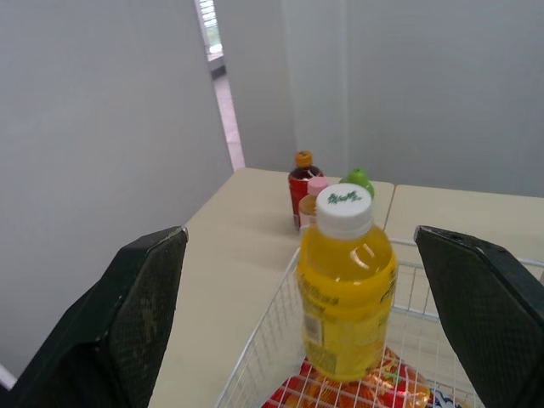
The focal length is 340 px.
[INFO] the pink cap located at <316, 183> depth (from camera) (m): 0.480
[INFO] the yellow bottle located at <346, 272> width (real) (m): 0.052
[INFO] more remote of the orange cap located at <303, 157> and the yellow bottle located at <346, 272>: orange cap
